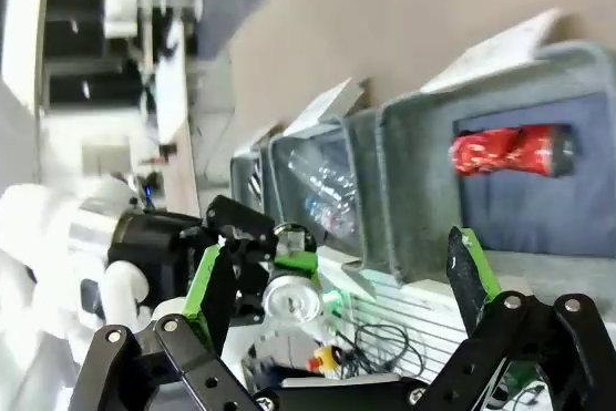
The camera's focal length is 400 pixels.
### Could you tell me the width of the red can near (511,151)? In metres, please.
approximately 0.042 metres

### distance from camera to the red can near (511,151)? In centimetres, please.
approximately 37.1 centimetres

